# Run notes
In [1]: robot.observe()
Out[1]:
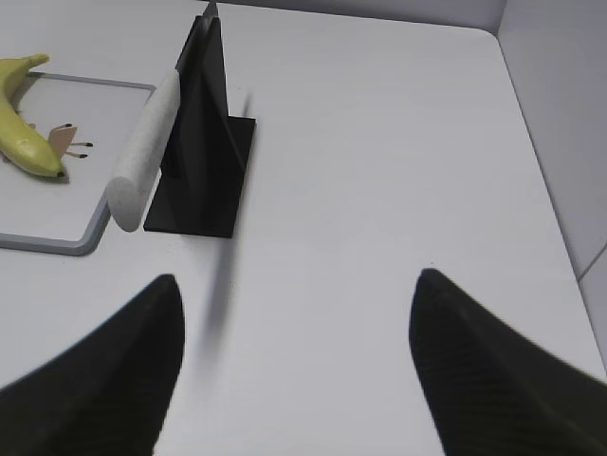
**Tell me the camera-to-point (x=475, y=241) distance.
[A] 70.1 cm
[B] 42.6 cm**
[B] 42.6 cm

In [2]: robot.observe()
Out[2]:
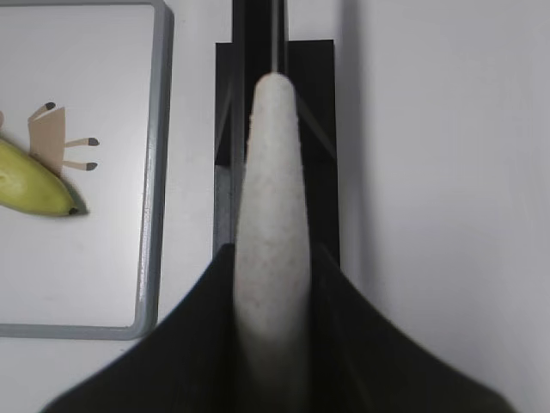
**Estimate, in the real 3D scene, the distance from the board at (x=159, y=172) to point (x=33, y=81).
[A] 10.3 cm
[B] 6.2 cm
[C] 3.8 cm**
[A] 10.3 cm

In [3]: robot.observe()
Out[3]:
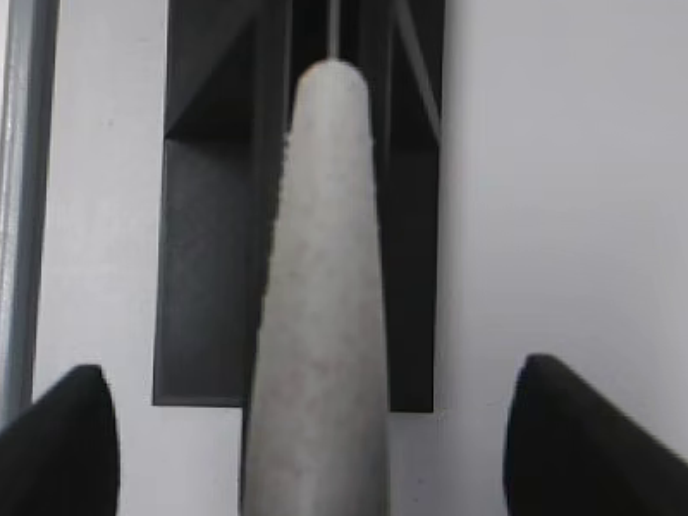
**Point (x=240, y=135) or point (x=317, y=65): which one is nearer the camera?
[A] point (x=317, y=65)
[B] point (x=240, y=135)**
[A] point (x=317, y=65)

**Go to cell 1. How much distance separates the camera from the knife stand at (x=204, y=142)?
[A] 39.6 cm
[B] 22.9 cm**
[A] 39.6 cm

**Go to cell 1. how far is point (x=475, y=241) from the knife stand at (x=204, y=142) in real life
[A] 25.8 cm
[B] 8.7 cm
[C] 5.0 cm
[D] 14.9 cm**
[A] 25.8 cm

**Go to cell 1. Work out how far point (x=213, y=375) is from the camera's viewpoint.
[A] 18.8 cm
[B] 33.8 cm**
[B] 33.8 cm

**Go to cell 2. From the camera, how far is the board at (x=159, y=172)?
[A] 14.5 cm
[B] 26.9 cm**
[B] 26.9 cm

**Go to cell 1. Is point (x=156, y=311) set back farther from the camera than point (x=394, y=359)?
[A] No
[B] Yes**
[A] No

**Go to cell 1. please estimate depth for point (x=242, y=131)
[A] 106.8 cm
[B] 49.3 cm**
[B] 49.3 cm

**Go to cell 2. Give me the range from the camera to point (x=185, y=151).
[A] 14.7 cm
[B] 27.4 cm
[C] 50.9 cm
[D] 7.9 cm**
[B] 27.4 cm

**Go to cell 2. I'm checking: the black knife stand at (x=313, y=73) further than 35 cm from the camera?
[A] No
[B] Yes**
[A] No

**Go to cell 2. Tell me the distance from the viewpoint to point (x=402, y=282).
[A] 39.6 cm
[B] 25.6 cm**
[B] 25.6 cm

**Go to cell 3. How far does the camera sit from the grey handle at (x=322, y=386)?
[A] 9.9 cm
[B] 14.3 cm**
[A] 9.9 cm

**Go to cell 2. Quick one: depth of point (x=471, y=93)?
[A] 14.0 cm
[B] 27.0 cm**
[B] 27.0 cm

